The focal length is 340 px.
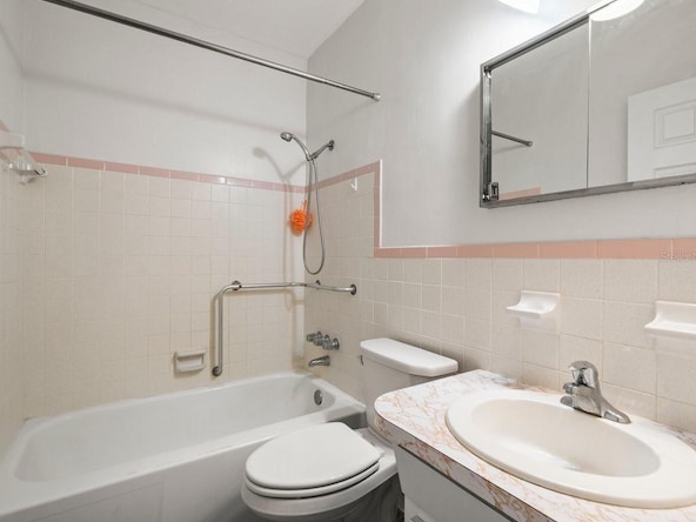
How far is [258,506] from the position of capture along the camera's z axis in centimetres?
107

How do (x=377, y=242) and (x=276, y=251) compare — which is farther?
(x=276, y=251)

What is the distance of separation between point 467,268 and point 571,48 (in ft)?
2.41

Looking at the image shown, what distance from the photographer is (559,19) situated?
3.34ft

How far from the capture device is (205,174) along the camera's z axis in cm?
202

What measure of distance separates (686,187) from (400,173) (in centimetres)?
99

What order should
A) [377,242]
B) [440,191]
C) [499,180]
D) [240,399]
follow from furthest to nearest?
[240,399], [377,242], [440,191], [499,180]

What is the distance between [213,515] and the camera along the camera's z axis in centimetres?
133

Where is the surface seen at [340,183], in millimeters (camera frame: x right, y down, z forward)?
(-48, -460, 2001)

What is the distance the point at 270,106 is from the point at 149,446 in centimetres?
214

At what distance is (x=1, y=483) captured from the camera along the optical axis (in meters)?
1.14

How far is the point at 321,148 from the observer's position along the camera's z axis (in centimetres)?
206

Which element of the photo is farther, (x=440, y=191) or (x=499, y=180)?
(x=440, y=191)

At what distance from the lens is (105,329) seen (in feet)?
5.79

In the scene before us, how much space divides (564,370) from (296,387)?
63.8 inches

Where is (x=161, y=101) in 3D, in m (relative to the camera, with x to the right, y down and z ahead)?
(-1.07, -0.91, 1.89)

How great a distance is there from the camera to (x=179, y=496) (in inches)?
49.6

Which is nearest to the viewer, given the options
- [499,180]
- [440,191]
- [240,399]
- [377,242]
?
[499,180]

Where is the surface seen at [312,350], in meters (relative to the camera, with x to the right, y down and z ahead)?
(-0.25, 0.61, 2.30)

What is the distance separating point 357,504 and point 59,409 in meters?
1.55

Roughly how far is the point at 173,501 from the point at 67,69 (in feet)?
6.74

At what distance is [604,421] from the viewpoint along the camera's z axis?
0.81m

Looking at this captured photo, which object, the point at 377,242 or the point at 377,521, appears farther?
the point at 377,242
